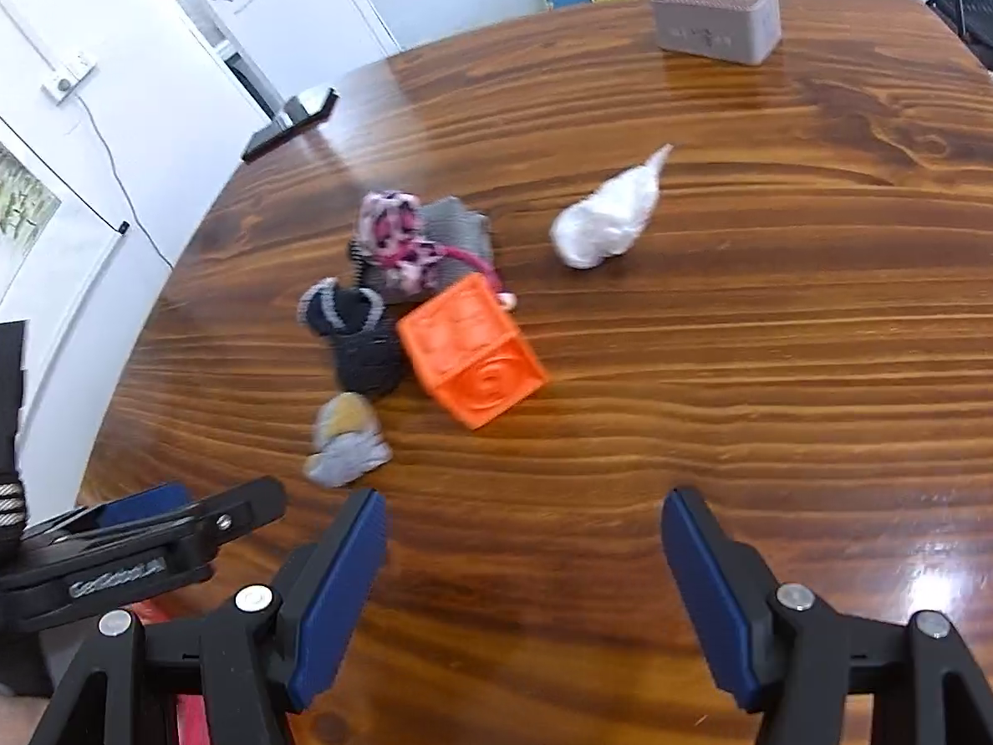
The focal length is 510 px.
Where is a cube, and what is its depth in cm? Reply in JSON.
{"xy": [471, 353], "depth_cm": 23.0}
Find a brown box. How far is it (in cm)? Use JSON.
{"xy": [717, 17], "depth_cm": 32.0}
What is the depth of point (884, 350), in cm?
20.3
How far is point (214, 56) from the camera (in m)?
1.055
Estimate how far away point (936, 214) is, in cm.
22.3
